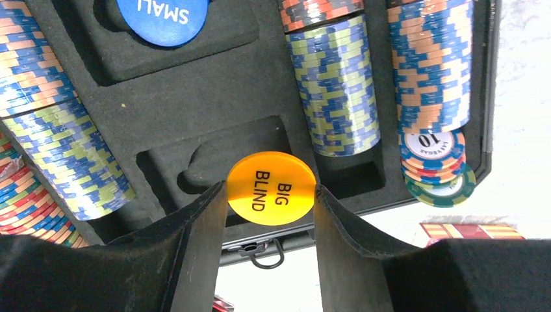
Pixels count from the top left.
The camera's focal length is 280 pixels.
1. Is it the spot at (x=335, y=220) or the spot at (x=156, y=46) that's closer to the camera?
The spot at (x=335, y=220)
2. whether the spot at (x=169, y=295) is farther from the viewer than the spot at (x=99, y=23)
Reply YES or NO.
NO
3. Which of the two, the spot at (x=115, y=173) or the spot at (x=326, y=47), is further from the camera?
The spot at (x=115, y=173)
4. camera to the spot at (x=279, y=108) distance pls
0.157m
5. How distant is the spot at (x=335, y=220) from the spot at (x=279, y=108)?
0.082m
